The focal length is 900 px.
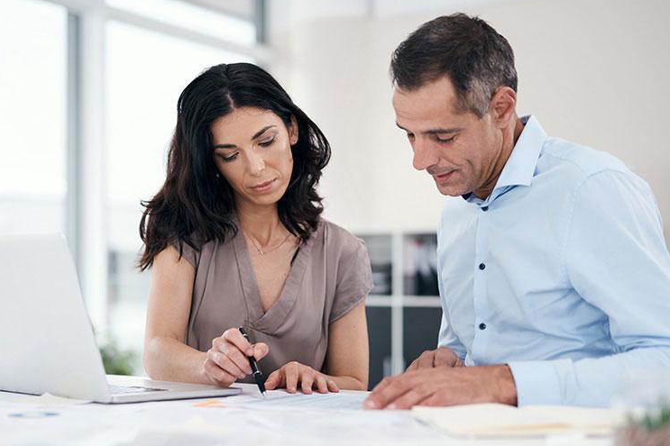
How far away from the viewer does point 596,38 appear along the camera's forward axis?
226 inches

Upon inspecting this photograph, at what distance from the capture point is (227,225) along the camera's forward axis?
2.37 meters

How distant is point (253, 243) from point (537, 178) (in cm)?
85

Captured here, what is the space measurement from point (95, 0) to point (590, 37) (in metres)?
3.07

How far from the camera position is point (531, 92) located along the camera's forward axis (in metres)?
5.93

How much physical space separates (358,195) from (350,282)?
4.10m

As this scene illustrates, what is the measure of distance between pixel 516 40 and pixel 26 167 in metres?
3.22

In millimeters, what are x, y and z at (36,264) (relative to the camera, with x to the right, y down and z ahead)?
(-545, 76, 1644)

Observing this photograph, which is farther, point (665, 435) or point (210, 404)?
point (210, 404)

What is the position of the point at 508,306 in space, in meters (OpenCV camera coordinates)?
(0.36, 0.18, 1.90)

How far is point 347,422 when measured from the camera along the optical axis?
1309 mm

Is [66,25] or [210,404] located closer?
[210,404]

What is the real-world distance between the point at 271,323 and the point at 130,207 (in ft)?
11.5

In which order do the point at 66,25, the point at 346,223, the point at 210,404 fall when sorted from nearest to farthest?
the point at 210,404 → the point at 66,25 → the point at 346,223

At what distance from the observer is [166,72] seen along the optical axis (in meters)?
5.87

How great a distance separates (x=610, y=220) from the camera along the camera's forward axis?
1690mm

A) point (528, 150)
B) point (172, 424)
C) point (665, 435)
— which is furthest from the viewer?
point (528, 150)

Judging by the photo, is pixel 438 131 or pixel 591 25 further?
pixel 591 25

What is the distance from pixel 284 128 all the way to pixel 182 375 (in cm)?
69

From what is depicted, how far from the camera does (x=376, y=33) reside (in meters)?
6.53

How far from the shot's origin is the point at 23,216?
4940mm

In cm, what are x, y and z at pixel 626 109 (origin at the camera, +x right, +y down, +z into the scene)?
(181, -70, 560)

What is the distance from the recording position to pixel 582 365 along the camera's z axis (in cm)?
152
